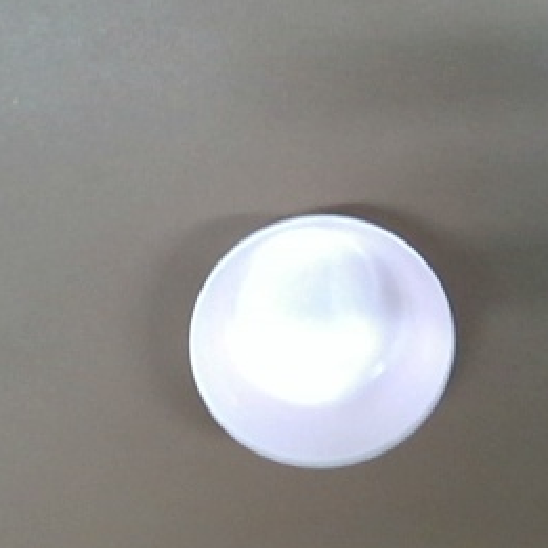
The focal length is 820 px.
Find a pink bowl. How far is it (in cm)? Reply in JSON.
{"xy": [322, 339], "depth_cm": 39.3}
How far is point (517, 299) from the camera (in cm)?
39.6
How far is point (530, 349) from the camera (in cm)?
40.3
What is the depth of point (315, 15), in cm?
36.0
